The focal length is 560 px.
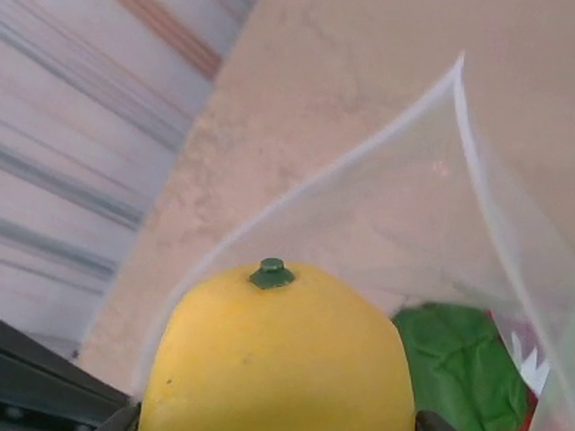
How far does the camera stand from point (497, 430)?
0.333 meters

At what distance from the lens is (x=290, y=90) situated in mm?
600

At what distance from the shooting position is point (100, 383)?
0.135m

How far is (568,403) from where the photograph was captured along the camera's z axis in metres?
0.346

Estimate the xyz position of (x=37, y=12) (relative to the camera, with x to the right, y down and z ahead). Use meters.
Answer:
(-0.253, -0.205, 0.573)

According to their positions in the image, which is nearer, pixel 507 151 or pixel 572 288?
pixel 572 288

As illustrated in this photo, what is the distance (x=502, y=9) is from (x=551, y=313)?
27.0 cm

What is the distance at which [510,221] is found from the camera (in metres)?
0.423

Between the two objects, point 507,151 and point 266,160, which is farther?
point 266,160

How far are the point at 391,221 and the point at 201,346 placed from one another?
406 millimetres

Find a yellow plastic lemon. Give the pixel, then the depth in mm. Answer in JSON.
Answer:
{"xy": [274, 397], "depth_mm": 78}

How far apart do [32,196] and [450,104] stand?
450 millimetres

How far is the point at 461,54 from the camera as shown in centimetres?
48.9

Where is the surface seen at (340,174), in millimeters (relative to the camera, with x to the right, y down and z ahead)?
(49, -37, 525)

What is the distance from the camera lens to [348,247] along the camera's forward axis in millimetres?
492

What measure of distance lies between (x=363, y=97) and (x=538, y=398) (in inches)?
12.31

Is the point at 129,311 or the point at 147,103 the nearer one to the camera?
the point at 129,311

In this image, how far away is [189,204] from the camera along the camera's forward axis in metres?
0.621
